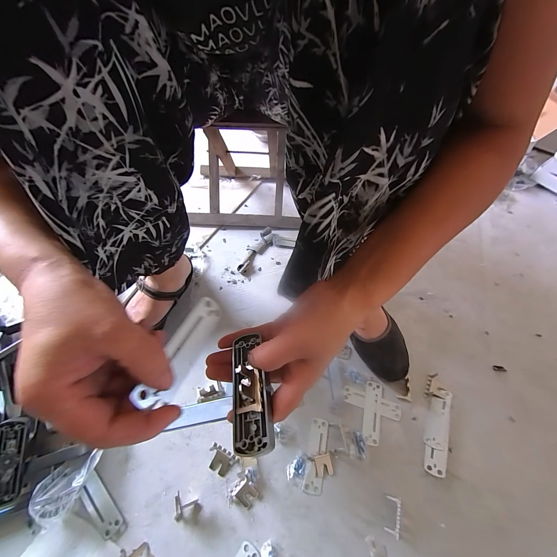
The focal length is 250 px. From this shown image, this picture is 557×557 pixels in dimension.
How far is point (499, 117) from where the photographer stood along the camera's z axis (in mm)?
209

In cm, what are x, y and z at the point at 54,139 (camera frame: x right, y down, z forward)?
(-15.7, -9.8, 17.8)

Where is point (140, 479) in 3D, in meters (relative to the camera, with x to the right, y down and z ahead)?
(-0.199, 0.290, 0.360)

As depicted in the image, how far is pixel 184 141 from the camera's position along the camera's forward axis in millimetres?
252

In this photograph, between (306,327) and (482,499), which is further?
(482,499)

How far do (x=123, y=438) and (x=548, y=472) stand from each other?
0.573 m

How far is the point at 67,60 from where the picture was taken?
15.0 centimetres

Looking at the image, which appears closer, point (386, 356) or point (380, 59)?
point (380, 59)

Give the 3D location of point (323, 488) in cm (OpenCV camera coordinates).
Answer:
(6.4, 29.9, 35.9)

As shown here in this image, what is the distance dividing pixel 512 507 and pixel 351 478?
0.710 ft

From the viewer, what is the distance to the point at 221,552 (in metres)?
0.320

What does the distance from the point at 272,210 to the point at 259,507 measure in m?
0.619

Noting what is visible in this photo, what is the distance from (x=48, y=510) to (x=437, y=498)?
1.666 feet

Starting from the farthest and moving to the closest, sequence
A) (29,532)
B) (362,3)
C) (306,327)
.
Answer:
(29,532)
(306,327)
(362,3)

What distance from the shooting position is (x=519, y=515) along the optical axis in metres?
0.344

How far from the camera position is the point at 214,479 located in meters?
0.363

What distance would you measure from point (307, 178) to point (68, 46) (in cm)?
19.0

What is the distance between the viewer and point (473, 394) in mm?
435

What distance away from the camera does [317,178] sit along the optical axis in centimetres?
25.3

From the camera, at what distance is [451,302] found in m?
0.545

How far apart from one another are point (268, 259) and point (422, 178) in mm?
410

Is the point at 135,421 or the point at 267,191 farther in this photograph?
the point at 267,191

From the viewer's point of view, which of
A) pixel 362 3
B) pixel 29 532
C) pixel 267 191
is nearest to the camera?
pixel 362 3
